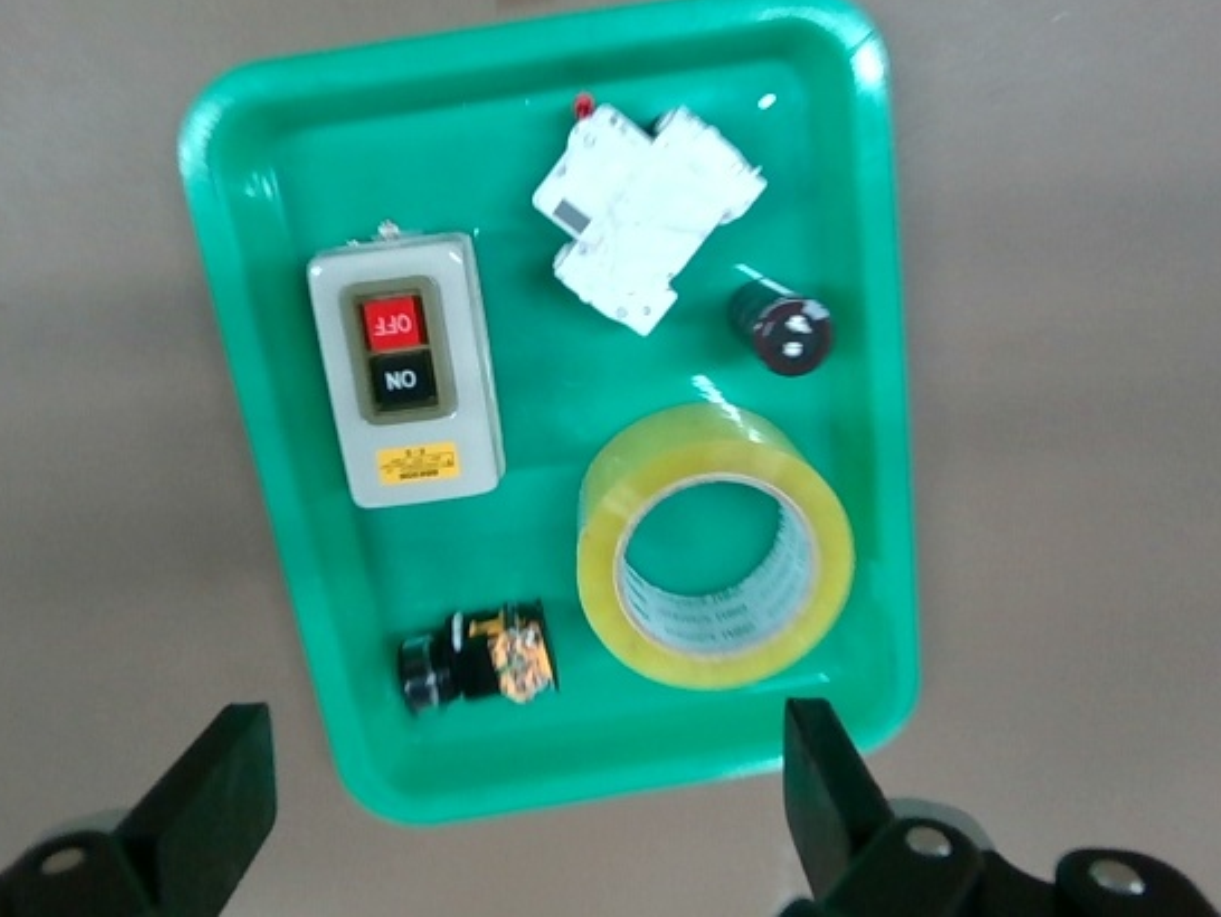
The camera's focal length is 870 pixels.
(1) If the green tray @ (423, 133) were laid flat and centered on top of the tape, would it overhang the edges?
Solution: yes
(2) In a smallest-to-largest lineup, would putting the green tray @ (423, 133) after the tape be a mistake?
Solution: no
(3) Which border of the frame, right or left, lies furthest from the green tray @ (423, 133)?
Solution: right
